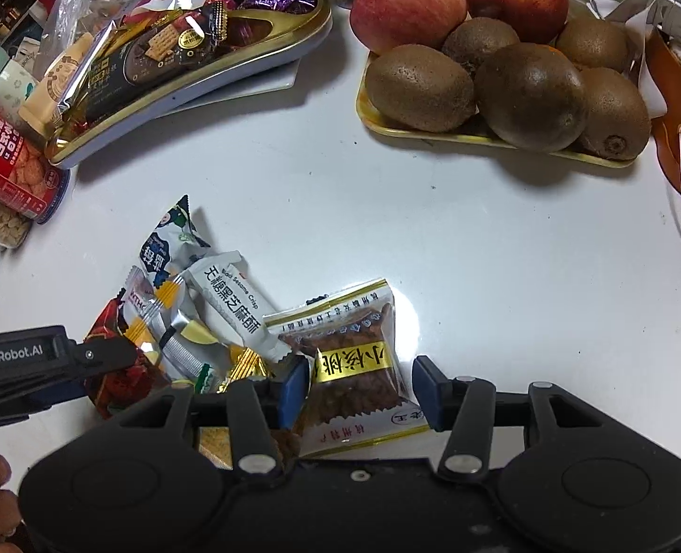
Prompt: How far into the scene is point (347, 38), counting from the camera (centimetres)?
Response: about 24.7 cm

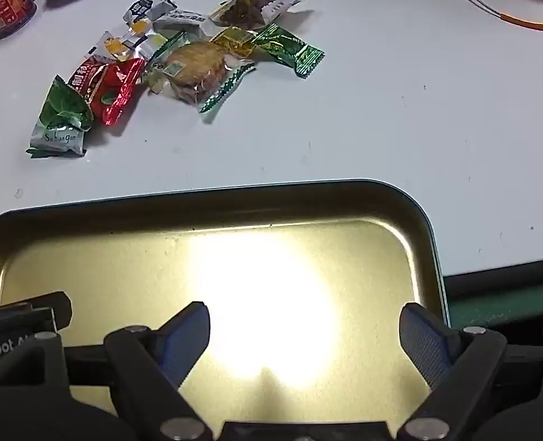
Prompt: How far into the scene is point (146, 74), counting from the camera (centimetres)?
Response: about 33.1 cm

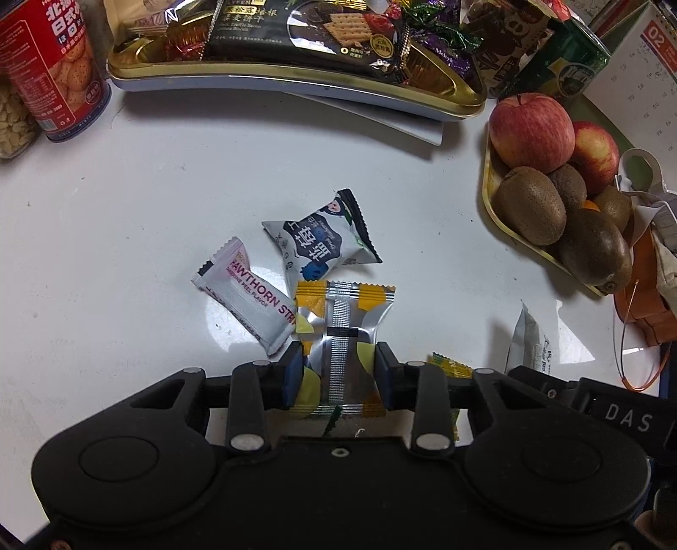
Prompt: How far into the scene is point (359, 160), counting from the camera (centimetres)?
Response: about 21.9 cm

